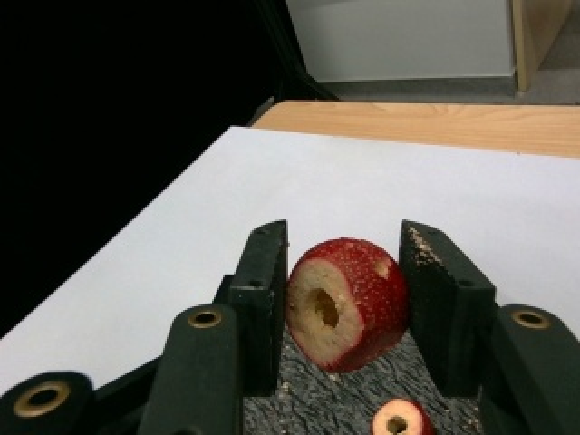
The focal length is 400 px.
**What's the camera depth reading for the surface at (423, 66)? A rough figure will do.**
Maybe 51 in.

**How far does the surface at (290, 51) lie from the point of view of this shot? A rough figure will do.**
About 49 in from the camera.

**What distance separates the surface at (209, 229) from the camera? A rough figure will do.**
That's 17 in.

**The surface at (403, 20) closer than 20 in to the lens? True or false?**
False.

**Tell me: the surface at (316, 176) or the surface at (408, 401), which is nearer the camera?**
The surface at (408, 401) sits closer.

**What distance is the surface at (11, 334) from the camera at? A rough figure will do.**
Roughly 18 in from the viewpoint.

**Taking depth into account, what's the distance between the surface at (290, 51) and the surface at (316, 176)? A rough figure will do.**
Around 38 in, point to point.

